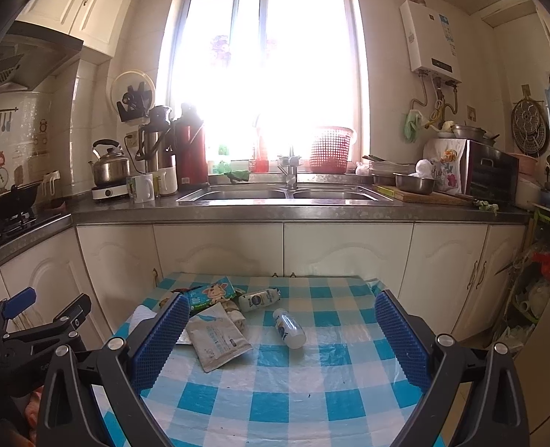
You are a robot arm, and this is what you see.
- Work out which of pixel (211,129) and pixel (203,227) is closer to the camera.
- pixel (203,227)
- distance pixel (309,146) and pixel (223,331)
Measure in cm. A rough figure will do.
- 92 cm
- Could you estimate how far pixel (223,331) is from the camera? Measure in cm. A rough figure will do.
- 39 cm
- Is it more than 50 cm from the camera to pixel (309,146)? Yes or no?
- yes
